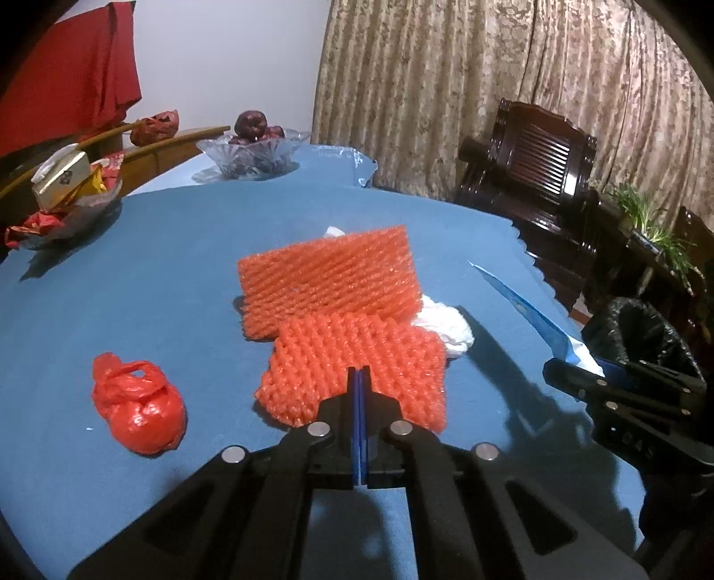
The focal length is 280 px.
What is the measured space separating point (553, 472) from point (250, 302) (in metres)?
0.26

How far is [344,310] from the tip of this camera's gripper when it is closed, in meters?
0.06

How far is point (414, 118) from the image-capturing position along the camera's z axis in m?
1.72

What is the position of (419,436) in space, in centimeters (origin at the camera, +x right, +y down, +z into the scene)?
(1.9, 4.0, 7.4)

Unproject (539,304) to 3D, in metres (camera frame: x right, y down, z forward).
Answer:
(0.221, 0.002, 0.277)

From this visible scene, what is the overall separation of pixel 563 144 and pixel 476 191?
0.89 meters

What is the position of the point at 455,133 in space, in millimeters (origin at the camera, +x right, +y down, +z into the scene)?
(733, -1264, 1653)

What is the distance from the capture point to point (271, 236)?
318 millimetres

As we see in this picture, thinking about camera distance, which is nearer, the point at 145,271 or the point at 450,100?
the point at 145,271

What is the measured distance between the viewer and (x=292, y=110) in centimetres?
183.3

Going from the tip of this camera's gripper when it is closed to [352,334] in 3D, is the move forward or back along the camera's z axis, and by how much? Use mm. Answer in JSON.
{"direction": "forward", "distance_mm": 29}

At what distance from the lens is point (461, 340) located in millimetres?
185

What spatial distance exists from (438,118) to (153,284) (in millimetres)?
2132

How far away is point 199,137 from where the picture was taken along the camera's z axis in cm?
96.7

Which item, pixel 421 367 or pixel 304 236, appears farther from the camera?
pixel 304 236

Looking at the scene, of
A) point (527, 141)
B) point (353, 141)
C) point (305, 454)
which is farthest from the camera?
point (353, 141)

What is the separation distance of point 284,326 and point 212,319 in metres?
0.09

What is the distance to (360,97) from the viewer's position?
1780mm

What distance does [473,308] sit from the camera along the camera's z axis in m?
0.26

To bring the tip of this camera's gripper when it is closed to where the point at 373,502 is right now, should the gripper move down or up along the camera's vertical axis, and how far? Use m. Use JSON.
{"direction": "down", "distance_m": 0.074}

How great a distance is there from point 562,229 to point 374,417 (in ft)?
4.69

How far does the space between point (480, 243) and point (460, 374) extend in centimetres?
24.6

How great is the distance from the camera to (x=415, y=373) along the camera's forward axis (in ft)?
0.46

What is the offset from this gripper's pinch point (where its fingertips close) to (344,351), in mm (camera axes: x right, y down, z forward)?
(-7, -8, 20)

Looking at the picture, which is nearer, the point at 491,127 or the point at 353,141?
the point at 491,127

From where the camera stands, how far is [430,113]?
5.399 ft

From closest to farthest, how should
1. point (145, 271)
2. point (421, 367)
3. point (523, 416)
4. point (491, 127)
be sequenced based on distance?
1. point (421, 367)
2. point (523, 416)
3. point (145, 271)
4. point (491, 127)
